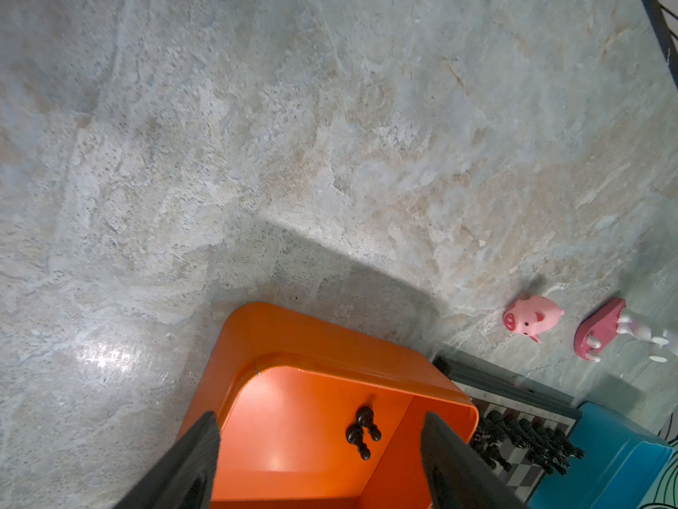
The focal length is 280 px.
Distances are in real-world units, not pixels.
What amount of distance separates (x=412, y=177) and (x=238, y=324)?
0.144 meters

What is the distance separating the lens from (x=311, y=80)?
158 millimetres

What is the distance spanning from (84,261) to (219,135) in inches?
3.53

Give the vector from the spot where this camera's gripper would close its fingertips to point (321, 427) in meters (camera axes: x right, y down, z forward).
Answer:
(-0.007, 0.076, 0.133)

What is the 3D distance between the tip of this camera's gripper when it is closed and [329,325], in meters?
0.106

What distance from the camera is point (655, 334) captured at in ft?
1.088

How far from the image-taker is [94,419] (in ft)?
0.509

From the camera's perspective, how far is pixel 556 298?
319mm

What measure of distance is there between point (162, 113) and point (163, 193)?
0.116 feet

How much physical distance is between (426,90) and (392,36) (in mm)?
37

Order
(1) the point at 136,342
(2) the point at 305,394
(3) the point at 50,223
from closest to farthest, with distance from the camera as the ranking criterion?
(3) the point at 50,223 → (1) the point at 136,342 → (2) the point at 305,394

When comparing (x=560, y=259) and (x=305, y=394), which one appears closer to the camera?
(x=305, y=394)

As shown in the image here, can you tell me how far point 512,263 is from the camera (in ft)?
0.895

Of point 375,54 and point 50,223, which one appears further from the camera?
point 375,54

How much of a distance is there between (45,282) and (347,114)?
177 millimetres

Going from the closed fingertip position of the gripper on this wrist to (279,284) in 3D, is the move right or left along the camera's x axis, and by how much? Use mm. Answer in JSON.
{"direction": "left", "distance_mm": 31}

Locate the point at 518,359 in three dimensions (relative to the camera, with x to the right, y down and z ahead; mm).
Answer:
(195, 107, 324)

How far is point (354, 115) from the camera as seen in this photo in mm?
173

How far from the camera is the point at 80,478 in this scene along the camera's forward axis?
160 mm

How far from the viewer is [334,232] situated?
0.619ft

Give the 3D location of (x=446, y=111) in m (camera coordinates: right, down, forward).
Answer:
(0.071, -0.089, 0.199)

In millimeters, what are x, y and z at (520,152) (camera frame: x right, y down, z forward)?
(143, -75, 238)

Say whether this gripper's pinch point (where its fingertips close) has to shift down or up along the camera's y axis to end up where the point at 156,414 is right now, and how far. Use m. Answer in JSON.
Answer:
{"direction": "down", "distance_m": 0.041}

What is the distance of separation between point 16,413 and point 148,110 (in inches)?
6.45

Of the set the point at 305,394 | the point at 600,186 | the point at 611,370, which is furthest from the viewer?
the point at 611,370

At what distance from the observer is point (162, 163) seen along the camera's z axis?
0.138 metres
